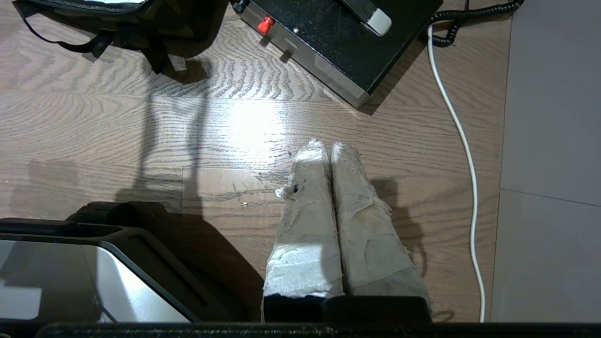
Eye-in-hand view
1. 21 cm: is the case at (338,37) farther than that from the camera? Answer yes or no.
yes
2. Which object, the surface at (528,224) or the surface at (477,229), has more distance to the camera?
the surface at (477,229)
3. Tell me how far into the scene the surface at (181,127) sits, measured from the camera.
about 57.4 cm
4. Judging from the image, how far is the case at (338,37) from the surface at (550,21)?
about 34.1 cm
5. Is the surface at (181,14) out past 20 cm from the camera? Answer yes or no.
yes
